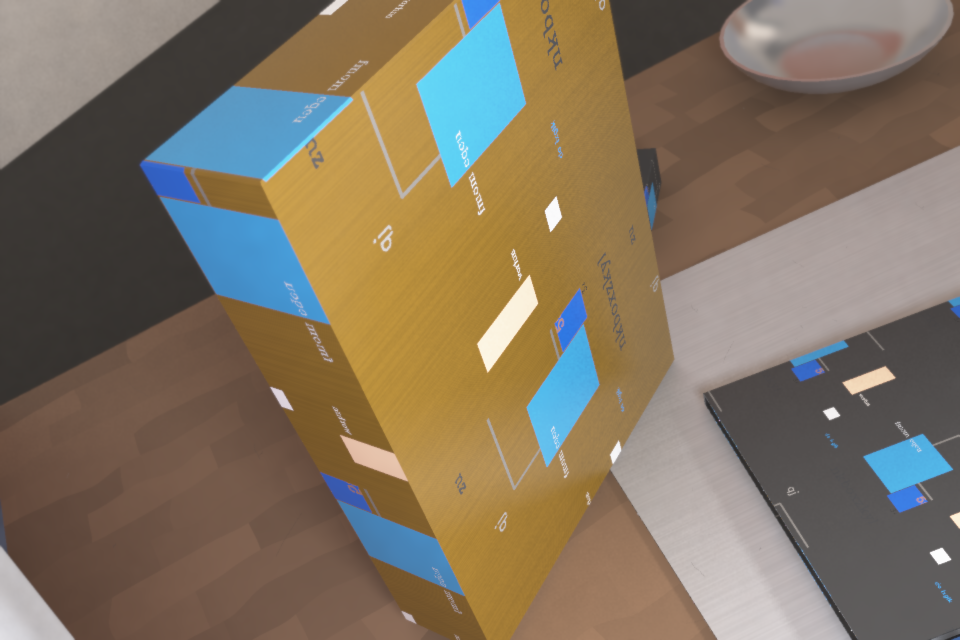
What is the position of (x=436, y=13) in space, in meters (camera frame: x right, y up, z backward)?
(-0.014, 0.100, -0.320)

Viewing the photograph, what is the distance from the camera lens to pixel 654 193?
2.132 feet

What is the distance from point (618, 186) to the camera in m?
0.449

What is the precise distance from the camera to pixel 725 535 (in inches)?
18.07

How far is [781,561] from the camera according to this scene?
17.39 inches

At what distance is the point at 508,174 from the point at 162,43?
2.737 meters

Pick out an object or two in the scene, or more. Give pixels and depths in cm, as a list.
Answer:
- bowl [831, 41]: 74.3 cm

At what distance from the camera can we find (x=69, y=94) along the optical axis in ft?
8.588

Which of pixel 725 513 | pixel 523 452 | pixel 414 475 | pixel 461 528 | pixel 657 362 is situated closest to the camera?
pixel 414 475

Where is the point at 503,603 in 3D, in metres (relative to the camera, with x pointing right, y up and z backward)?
(0.010, -0.126, -0.435)

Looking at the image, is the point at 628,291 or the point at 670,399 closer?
the point at 628,291

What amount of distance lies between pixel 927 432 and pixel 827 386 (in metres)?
0.053

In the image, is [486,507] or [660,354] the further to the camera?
[660,354]

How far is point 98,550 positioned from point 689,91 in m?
0.525

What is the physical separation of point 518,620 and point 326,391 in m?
0.175

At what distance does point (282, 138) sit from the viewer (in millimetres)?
284

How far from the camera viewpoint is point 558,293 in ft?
1.382

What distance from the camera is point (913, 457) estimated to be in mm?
452
